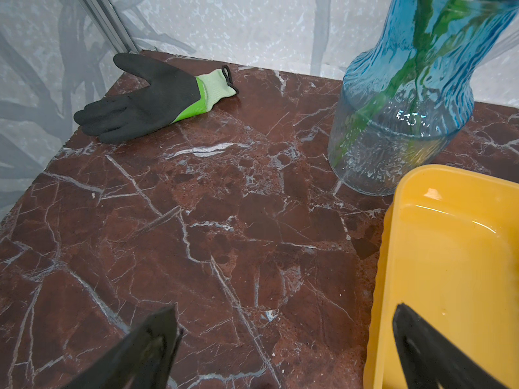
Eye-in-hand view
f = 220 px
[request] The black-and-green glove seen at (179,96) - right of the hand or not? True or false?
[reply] false
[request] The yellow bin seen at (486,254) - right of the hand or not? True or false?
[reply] true
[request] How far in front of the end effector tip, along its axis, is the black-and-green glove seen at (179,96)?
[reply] 12.7in
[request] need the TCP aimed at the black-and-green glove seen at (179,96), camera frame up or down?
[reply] up
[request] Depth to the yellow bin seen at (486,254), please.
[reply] 9.8in
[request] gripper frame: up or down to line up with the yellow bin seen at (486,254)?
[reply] down
